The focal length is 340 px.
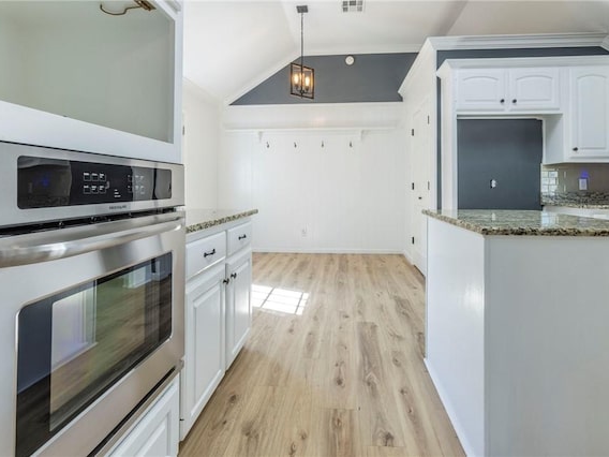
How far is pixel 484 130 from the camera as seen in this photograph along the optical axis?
3.61 metres

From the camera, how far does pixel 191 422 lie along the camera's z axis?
56.9 inches

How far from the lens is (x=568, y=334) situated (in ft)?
3.63

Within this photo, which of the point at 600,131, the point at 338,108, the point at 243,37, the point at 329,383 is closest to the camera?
the point at 329,383

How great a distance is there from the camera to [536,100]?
131 inches

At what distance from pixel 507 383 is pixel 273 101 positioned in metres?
5.54

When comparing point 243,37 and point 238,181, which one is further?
point 238,181

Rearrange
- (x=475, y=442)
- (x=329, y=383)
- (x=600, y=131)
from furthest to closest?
(x=600, y=131)
(x=329, y=383)
(x=475, y=442)

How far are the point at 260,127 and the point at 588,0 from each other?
4454mm

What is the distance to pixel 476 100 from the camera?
3.36 metres

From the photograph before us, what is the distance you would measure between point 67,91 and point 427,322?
6.50 feet

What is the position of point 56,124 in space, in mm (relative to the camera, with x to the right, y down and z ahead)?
(-469, -196, 659)

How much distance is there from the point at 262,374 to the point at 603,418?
153 cm

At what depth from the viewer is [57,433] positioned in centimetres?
65

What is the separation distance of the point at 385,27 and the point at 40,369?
540 cm

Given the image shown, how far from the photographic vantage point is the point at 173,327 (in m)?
1.08

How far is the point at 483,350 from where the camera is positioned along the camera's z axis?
1.15 m

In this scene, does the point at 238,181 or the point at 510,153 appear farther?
the point at 238,181

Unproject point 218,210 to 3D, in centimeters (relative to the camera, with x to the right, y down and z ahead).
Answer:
(-57, -12, 227)

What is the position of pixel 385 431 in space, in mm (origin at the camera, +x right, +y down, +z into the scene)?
(359, 895, 1461)

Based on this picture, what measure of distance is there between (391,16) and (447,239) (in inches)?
158

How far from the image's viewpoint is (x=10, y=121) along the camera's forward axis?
569mm

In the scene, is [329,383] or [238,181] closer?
[329,383]
